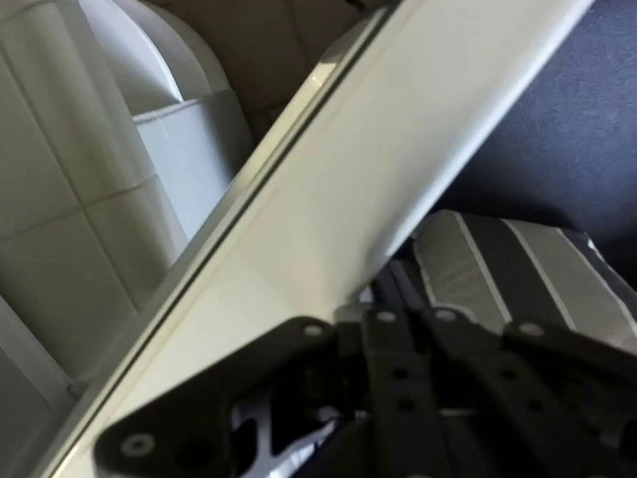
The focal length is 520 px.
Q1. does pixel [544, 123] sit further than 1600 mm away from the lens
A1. no

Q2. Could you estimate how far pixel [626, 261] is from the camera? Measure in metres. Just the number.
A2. 0.984

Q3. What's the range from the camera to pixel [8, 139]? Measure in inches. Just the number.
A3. 16.7

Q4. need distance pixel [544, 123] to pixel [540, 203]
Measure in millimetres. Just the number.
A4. 140

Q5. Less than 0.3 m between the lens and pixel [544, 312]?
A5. no

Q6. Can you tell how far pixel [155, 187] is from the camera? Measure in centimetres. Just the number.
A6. 45.6

